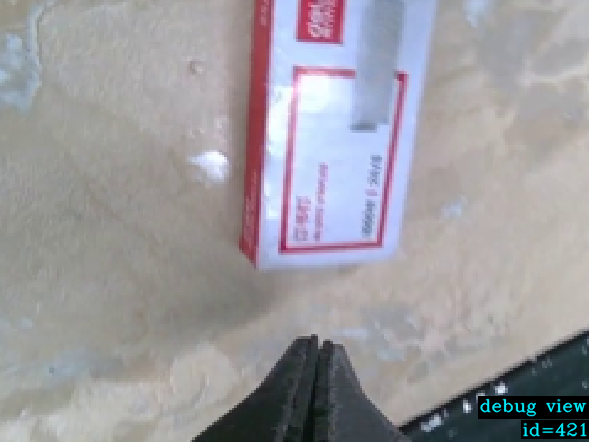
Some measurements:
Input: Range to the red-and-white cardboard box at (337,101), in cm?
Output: Around 13.6cm.
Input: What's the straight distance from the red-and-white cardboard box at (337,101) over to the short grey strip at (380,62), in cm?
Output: 1.3cm or so.
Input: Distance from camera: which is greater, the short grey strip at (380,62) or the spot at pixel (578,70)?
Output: Looks like the spot at pixel (578,70).
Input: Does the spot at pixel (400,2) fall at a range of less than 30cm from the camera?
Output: Yep
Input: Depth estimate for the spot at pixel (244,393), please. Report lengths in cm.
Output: Around 17.6cm.
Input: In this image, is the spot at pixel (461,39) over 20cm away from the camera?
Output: Nope
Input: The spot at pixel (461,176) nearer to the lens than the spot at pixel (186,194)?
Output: Nope
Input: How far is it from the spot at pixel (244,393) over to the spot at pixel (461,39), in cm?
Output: approx 11.2cm
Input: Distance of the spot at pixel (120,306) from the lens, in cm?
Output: Roughly 15.4cm from the viewpoint.
